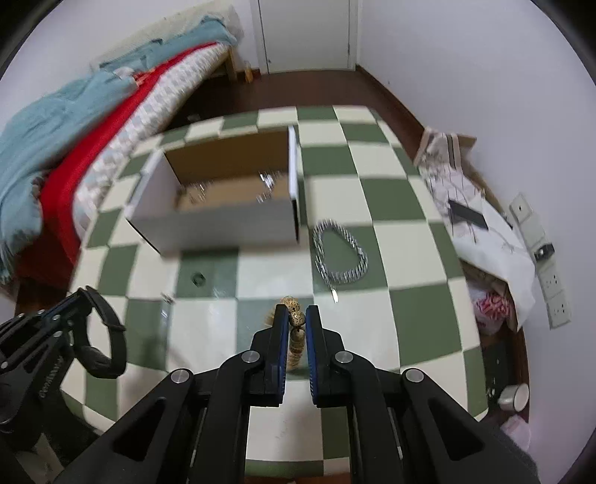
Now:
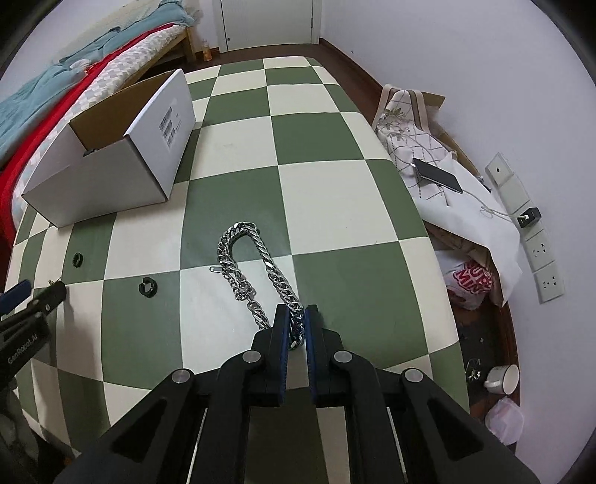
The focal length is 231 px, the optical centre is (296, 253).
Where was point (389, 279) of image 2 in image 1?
[442, 305]
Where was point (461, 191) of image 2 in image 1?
[487, 228]
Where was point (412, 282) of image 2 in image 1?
[454, 307]
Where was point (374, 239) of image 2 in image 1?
[434, 280]
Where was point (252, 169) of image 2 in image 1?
[355, 225]
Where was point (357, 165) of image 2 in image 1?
[422, 226]
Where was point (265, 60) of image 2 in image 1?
[336, 111]
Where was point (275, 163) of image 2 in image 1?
[369, 219]
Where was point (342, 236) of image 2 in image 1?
[416, 278]
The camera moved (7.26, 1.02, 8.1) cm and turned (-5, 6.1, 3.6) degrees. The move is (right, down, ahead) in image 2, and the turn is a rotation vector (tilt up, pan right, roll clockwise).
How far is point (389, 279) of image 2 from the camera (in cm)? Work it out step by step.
Same point in image 1: (442, 305)
Lens distortion: too large to triangulate
Depth ~ 14.0 cm
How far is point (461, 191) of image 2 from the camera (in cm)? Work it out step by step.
Same point in image 1: (487, 228)
Lens distortion: too large to triangulate
Depth ~ 49.1 cm
